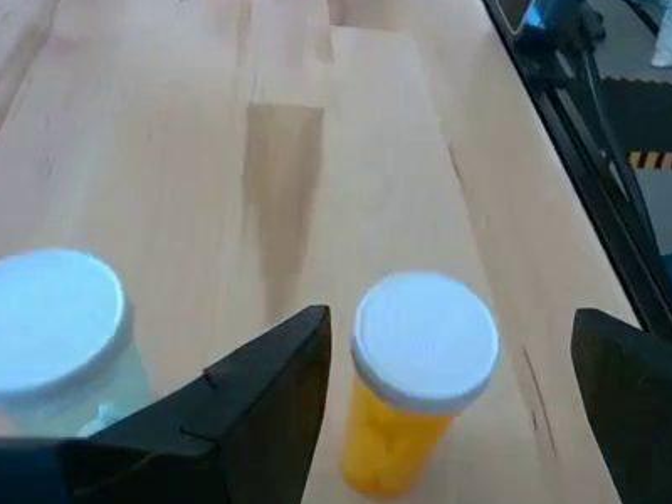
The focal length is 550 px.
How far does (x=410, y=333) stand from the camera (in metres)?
0.097

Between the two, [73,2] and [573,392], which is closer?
[573,392]

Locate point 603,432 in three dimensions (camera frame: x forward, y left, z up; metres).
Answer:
(0.088, -0.046, -0.031)

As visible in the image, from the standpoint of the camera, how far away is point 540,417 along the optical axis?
15.9 centimetres

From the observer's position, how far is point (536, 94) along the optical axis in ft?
0.851

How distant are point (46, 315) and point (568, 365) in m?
0.145

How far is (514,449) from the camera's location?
0.503ft

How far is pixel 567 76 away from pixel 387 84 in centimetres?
9.0

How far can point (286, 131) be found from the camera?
230 mm

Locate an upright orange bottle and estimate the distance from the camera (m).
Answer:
(424, 378), 0.092 m

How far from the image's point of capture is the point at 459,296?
101 mm

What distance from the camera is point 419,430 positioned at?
0.346ft

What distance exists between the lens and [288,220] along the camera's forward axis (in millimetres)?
201

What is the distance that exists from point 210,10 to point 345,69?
7.8cm

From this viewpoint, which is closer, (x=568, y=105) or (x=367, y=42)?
(x=568, y=105)

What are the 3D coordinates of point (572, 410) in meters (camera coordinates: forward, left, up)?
(0.160, -0.073, -0.049)

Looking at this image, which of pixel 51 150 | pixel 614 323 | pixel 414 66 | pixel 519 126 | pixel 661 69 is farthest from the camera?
pixel 661 69

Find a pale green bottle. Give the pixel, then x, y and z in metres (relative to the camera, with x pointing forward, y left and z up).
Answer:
[32, 345], at (0.091, 0.046, -0.014)

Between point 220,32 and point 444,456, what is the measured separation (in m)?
0.221
